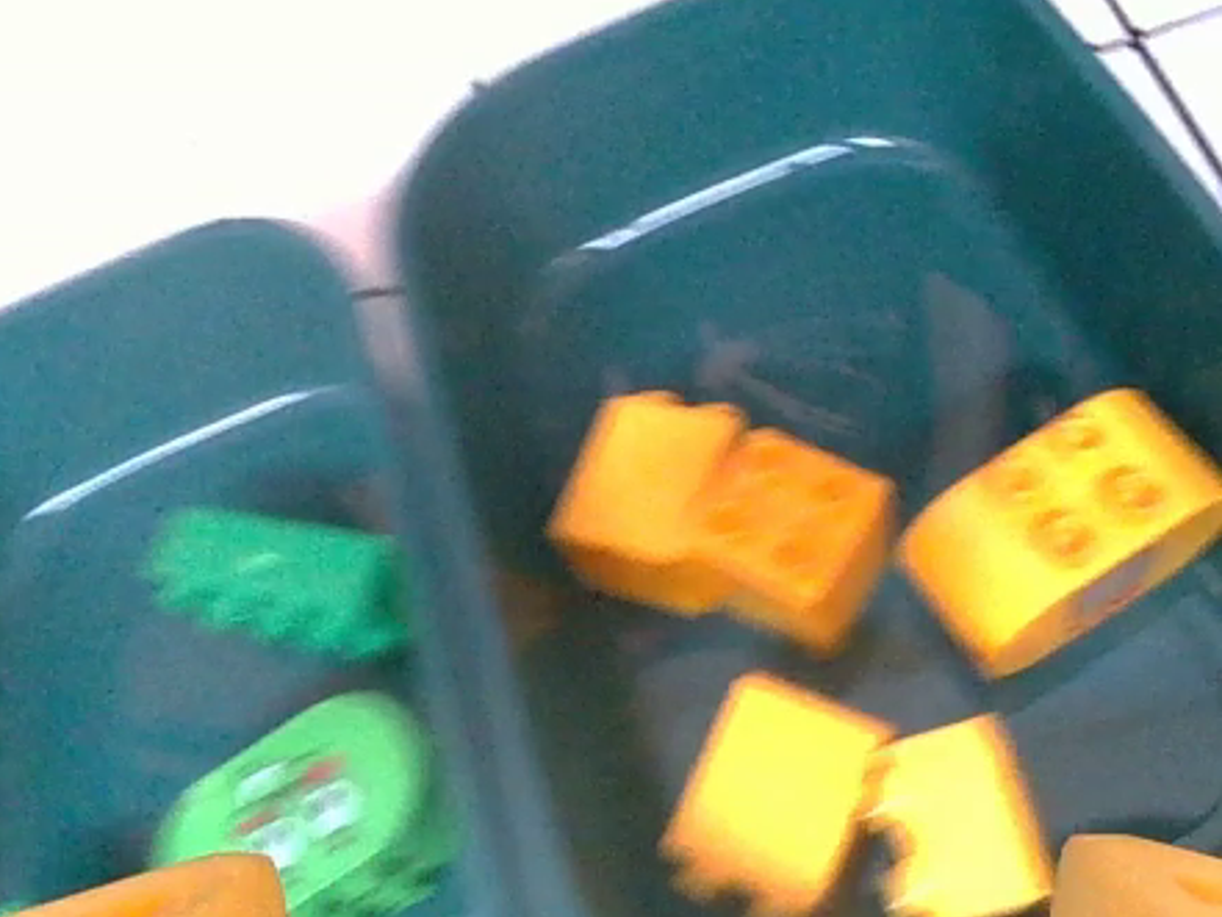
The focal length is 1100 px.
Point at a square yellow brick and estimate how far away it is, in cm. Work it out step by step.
Location: (791, 519)
Edges: (748, 618), (830, 455)
Size in the image = √((830 − 748)² + (618 − 455)²) = 182 px
Actual size ≈ 4.2 cm
Depth = focal length × actual size / size in the image = 1100 × 4.2 / 182 = 25.4 cm
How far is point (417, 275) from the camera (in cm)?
26.0
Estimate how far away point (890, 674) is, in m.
0.251
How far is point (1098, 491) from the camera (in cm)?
21.7
